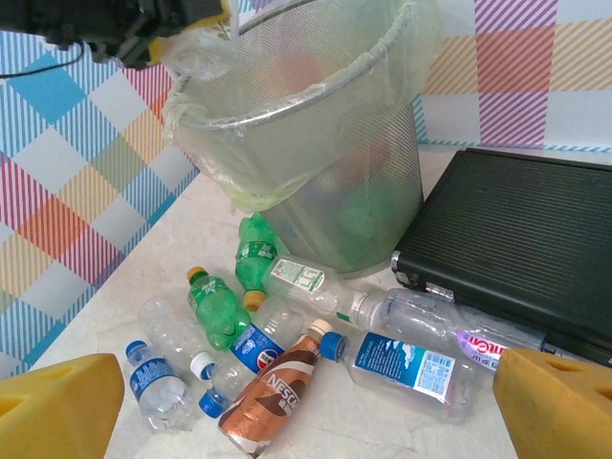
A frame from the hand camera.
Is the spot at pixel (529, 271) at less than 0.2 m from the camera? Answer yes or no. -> No
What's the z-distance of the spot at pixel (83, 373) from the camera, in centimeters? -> 7.9 cm
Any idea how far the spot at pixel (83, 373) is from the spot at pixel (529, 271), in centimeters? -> 39.3 cm
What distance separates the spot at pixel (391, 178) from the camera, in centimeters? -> 41.1 cm
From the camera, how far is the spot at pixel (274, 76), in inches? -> 20.4 in
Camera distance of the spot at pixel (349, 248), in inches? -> 18.2 in
